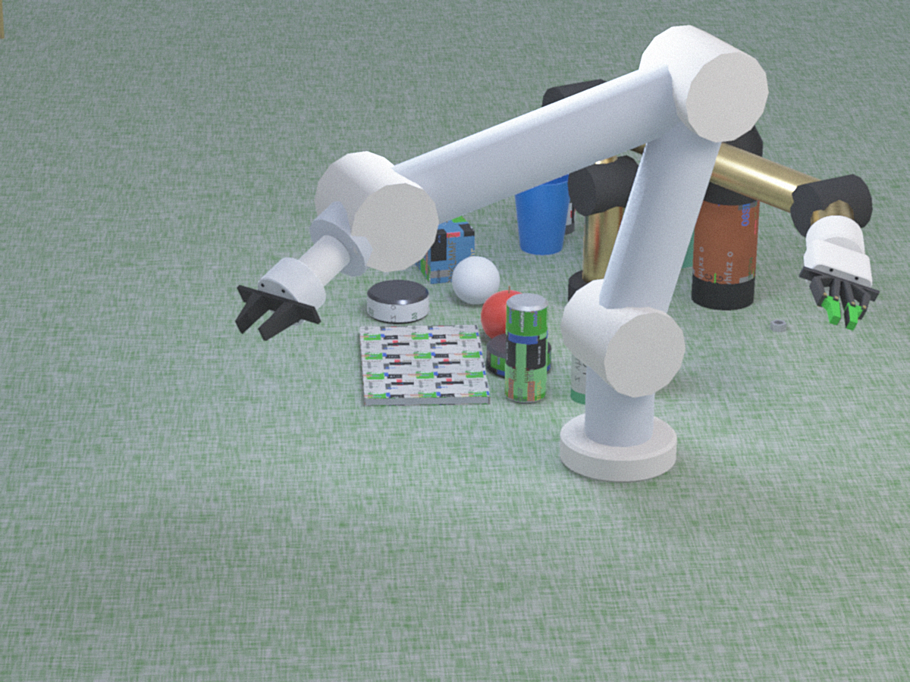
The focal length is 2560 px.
the book at <423, 366> depth estimate: 3.3 meters
Distance (the ball at <475, 279>, the book at <423, 366>): 0.2 meters
the cup at <543, 217> depth estimate: 3.7 meters
